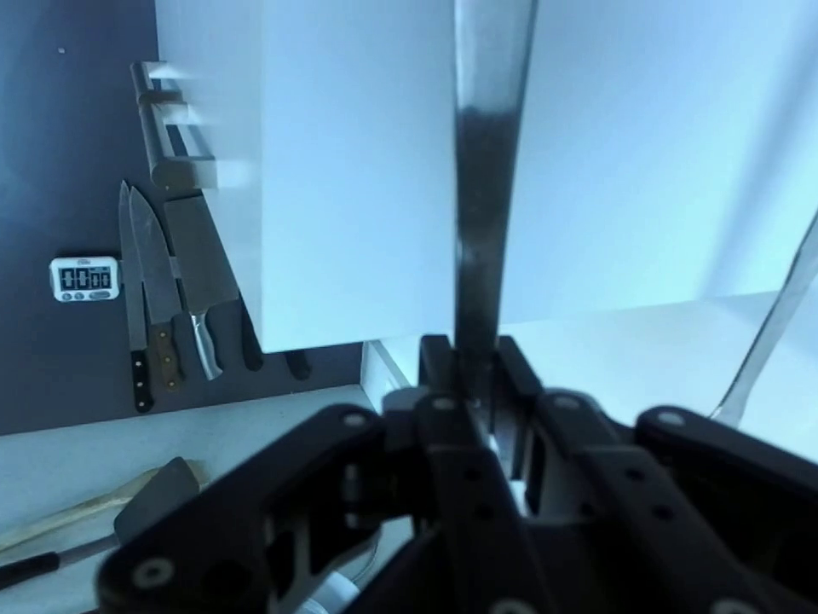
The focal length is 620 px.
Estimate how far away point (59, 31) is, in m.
0.739
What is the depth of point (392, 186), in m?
0.247
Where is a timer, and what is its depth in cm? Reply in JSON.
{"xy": [84, 279], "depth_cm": 86.8}
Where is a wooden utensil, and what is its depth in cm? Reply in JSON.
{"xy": [64, 518], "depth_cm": 80.5}
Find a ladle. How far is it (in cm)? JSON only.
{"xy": [484, 196], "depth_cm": 12.5}
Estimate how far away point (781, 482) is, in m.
0.101
